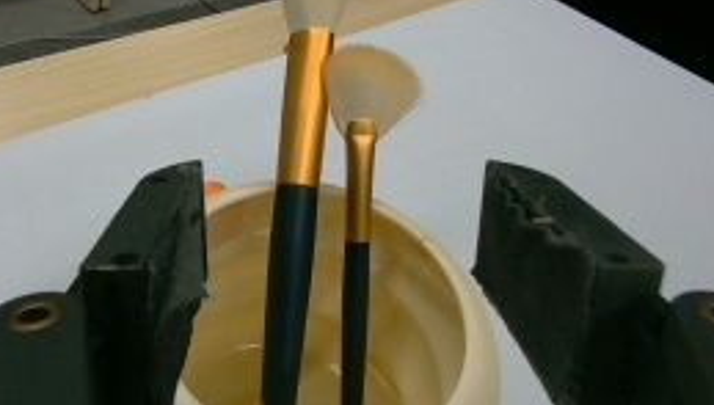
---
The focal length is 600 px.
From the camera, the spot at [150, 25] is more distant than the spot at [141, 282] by 152cm.
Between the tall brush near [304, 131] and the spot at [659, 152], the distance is 33cm.
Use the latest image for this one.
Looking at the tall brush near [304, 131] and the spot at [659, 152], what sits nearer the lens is the tall brush near [304, 131].
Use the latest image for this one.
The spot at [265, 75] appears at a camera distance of 39cm.
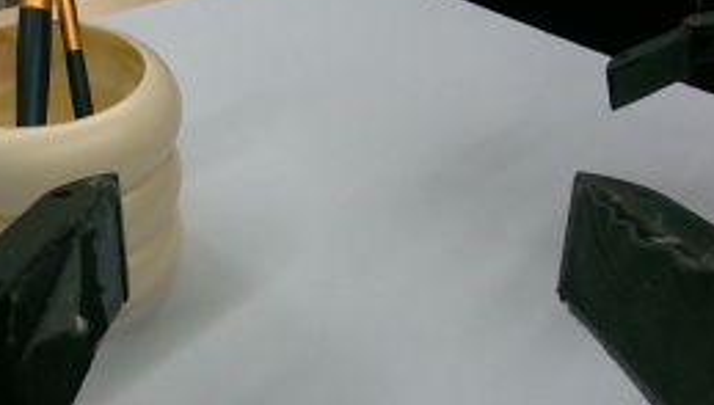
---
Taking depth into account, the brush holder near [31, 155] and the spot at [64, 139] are 1cm apart.
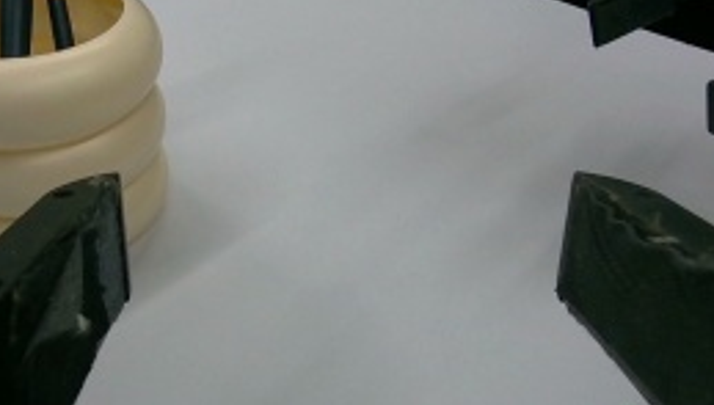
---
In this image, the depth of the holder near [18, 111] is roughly 18cm.
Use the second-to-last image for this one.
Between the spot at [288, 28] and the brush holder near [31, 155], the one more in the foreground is the brush holder near [31, 155].
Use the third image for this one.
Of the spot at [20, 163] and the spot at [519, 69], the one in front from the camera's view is the spot at [20, 163].
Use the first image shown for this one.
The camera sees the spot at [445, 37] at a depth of 47cm.
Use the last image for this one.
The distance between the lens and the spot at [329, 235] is 29cm.
